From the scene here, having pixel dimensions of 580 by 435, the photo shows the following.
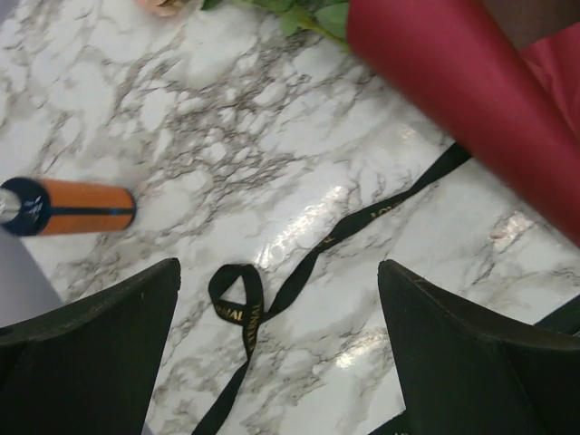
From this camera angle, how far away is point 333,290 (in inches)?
15.57

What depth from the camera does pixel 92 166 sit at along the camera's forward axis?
455mm

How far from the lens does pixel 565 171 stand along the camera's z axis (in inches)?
11.54

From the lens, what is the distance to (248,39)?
1.346 ft

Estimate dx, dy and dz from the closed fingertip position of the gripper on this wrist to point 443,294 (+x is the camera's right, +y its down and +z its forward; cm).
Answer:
(5.0, 0.2, -4.7)

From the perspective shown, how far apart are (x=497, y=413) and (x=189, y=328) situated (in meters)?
0.411

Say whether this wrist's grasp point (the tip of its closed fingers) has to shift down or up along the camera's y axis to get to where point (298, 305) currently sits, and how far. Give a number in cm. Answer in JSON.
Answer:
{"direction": "down", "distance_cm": 7.7}

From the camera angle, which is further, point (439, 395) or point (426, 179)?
point (426, 179)

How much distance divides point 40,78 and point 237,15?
0.283m

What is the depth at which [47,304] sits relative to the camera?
473 mm

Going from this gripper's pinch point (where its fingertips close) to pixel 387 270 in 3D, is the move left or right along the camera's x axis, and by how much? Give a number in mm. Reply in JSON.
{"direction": "right", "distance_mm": 43}

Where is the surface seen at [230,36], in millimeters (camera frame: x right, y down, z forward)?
(-73, -218, 415)

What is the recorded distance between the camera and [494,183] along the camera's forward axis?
1.182ft

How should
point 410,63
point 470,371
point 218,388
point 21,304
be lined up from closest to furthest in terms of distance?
point 470,371, point 410,63, point 218,388, point 21,304

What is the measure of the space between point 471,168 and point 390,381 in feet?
0.801

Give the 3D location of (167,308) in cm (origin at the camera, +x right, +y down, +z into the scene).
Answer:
(-4.8, 3.3, 13.5)

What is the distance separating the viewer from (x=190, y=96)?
16.77 inches

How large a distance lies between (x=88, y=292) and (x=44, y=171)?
0.172m

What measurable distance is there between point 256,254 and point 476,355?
0.350 meters

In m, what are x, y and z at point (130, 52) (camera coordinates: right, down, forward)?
(-0.203, -0.213, 0.441)

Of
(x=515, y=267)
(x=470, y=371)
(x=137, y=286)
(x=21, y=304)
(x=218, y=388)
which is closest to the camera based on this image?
(x=470, y=371)

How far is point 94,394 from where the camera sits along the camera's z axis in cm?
8.6

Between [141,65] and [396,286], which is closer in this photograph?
[396,286]

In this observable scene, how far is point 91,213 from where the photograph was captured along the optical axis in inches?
14.46

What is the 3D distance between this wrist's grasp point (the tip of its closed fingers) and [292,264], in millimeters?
257

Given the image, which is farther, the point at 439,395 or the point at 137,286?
the point at 137,286

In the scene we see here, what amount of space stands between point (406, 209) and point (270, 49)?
238mm
